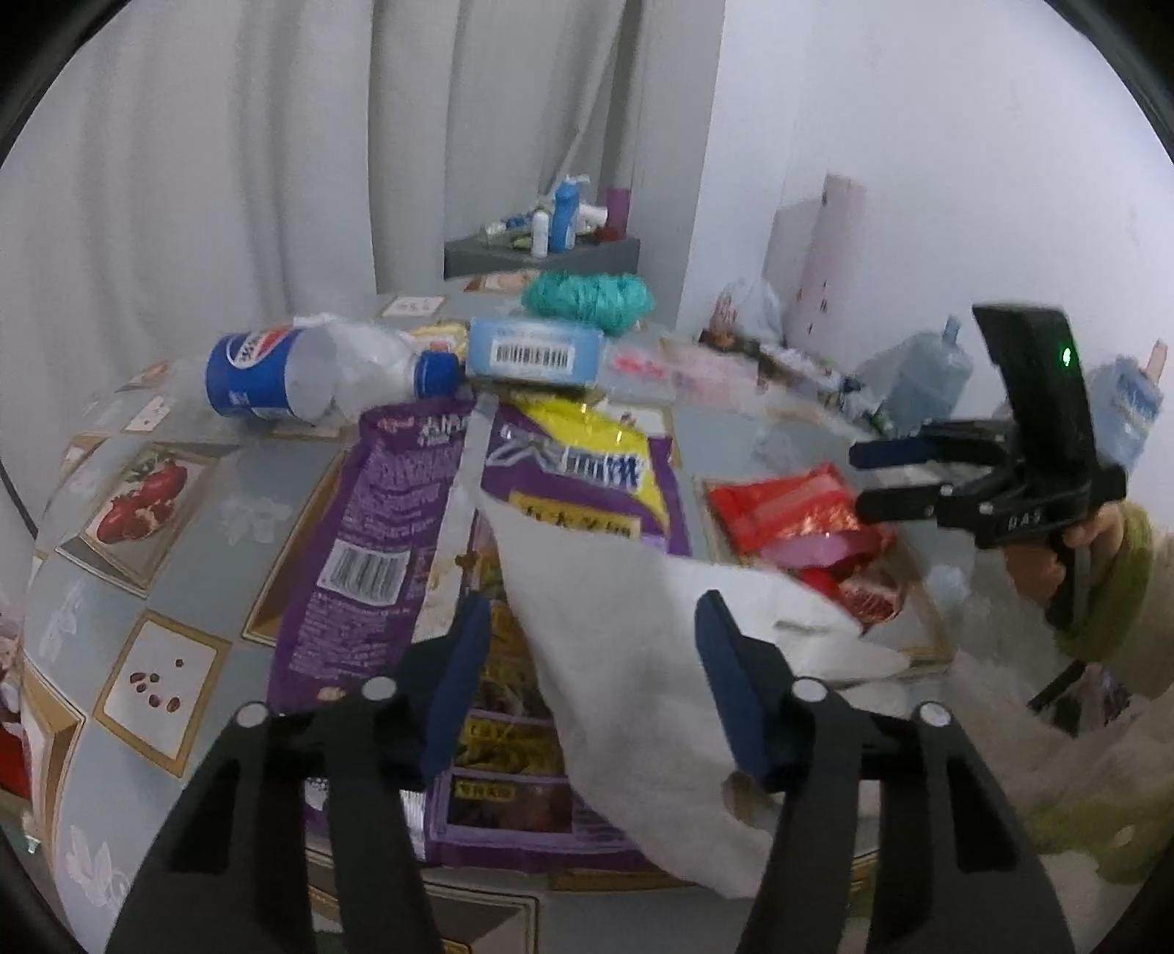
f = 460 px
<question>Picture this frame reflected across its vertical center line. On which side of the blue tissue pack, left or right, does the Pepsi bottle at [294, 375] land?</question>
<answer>right</answer>
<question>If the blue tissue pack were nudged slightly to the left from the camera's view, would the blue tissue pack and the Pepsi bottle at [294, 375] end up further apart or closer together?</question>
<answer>closer together</answer>
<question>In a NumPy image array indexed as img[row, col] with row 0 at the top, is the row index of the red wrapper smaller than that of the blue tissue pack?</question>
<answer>no</answer>
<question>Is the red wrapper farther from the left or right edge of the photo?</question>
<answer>left</answer>
